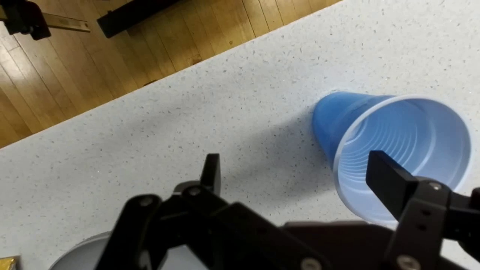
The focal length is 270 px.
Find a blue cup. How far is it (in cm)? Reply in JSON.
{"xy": [409, 126], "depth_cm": 22.4}
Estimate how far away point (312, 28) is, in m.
0.264
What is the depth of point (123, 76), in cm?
113.0
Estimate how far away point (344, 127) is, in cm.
18.1
